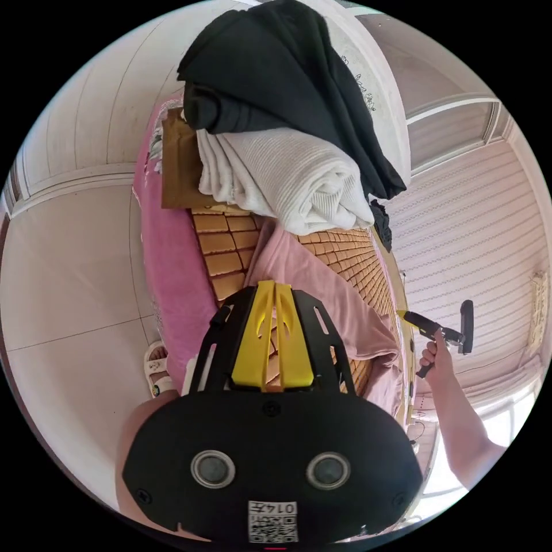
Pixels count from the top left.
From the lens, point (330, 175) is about 95 millimetres away.
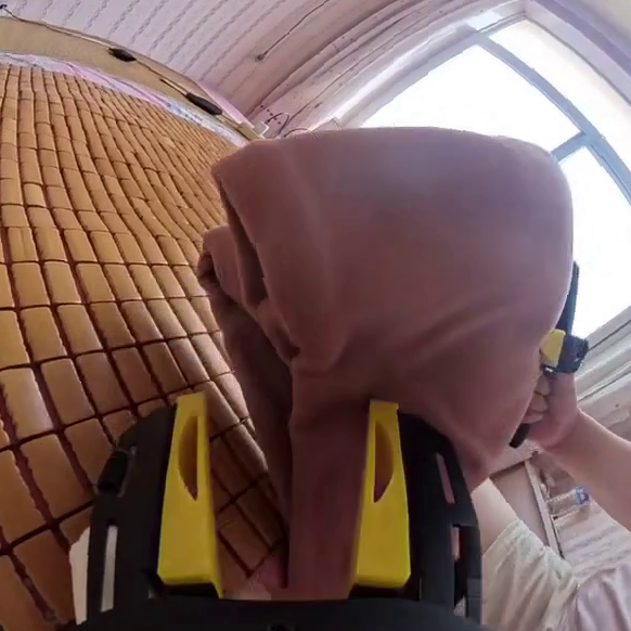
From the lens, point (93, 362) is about 158 millimetres away.
